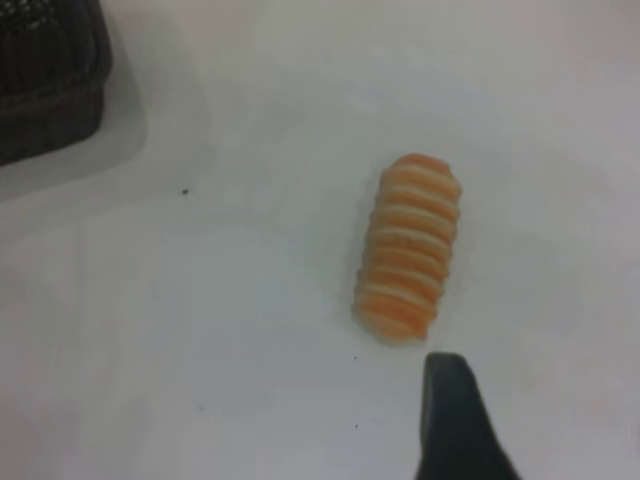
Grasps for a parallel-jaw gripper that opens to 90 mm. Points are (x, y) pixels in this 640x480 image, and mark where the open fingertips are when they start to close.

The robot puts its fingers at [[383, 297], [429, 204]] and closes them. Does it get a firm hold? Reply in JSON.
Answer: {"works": false, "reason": "too_narrow"}

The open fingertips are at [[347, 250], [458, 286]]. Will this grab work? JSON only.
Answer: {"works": true}

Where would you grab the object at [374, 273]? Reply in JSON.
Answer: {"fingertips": [[351, 236], [464, 262]]}

